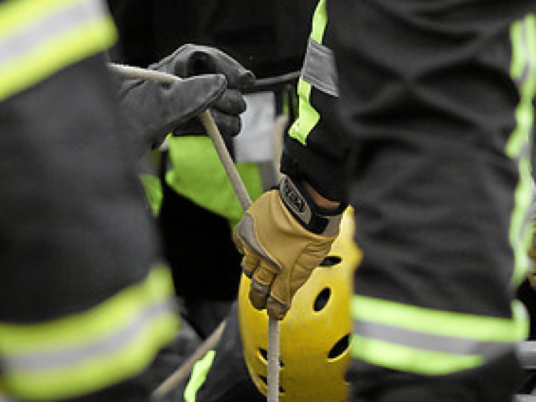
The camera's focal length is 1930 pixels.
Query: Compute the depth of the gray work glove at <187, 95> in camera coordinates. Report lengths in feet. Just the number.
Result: 6.9
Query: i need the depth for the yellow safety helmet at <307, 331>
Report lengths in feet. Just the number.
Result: 8.2
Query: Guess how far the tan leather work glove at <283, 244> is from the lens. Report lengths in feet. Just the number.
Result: 7.1
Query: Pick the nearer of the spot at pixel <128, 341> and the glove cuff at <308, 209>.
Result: spot at pixel <128, 341>
